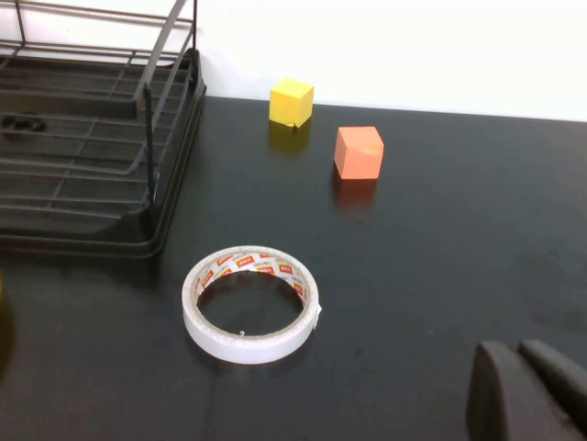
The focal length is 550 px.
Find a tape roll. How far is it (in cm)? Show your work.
Pixel: (245, 349)
Opposite edges: (184, 310), (318, 299)
Apparent span = sqrt((318 - 184)^2 + (310 - 299)^2) = 134 px
True span: about 9.1 cm
Distance = focal length * true span / apparent span = 550 * 9.1 / 134 = 37.4 cm
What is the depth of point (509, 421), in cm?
8.7
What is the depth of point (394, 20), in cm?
60.7
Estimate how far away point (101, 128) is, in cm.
53.3
